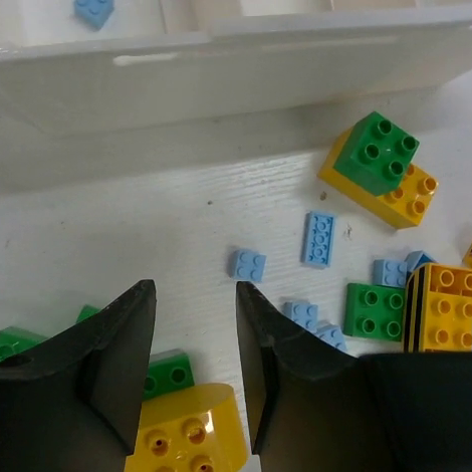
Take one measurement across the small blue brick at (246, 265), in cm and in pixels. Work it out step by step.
Actual span: about 1.9 cm
Endpoints: (233, 263), (264, 268)
Apparent span = sqrt((264 - 233)^2 + (268 - 263)^2) = 31 px
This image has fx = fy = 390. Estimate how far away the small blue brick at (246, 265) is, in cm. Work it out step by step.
Depth = focal length * actual span / apparent span = 390 * 1.9 / 31 = 23.9 cm
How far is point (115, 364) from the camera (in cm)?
8.8
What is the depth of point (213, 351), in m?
0.22
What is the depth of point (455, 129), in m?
0.26
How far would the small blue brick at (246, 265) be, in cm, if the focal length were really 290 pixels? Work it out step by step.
Depth = focal length * actual span / apparent span = 290 * 1.9 / 31 = 17.8 cm
